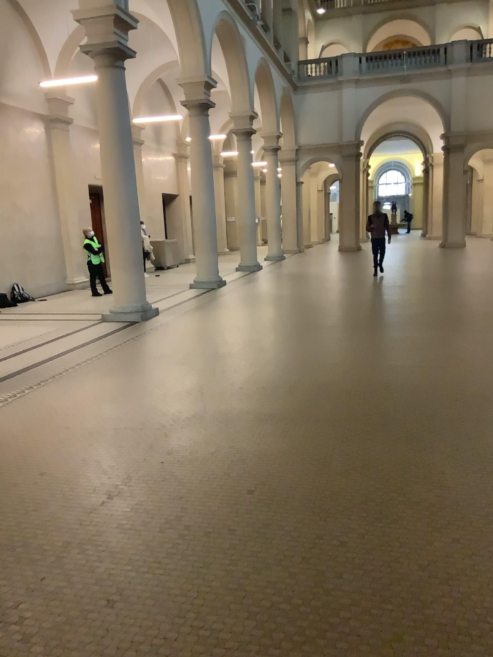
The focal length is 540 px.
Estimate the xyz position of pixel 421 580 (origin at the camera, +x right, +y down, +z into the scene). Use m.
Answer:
(0.74, 1.09, 2.30)

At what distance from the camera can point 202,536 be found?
2684mm

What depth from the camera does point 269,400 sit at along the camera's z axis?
15.1 ft

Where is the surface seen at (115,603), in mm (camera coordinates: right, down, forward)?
(-533, 1157, 2234)

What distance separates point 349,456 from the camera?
11.4 ft

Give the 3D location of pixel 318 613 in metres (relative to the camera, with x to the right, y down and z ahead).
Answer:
(0.29, 1.14, 2.13)

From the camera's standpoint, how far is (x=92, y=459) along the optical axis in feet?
11.9

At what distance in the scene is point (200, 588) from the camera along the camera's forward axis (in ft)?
7.56

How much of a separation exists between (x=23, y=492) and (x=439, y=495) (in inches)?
93.6

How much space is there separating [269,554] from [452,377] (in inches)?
119

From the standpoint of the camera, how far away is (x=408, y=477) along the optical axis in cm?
317

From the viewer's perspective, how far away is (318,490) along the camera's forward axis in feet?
10.1

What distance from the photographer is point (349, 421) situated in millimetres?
4090

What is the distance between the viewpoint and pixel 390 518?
2758 millimetres

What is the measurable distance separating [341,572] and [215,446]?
1542 mm

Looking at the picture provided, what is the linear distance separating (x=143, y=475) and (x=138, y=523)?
1.85 ft
